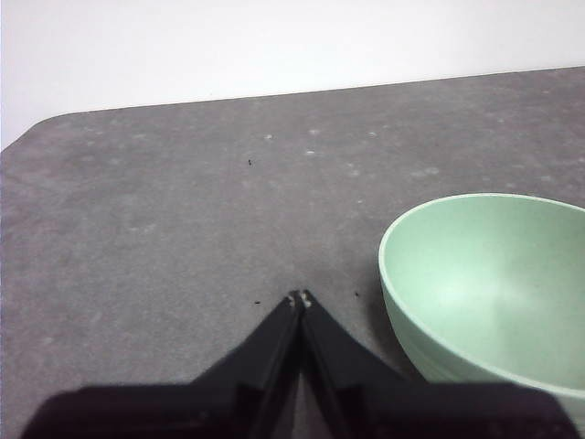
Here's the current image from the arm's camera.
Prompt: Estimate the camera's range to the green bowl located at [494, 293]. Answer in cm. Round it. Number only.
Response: 28

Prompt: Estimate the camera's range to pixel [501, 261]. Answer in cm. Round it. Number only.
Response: 28

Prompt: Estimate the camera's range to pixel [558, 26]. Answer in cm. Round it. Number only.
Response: 75

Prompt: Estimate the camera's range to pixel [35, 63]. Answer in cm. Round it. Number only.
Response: 68

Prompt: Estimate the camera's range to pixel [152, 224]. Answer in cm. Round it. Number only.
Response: 40

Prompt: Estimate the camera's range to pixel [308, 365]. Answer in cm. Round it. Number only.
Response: 10

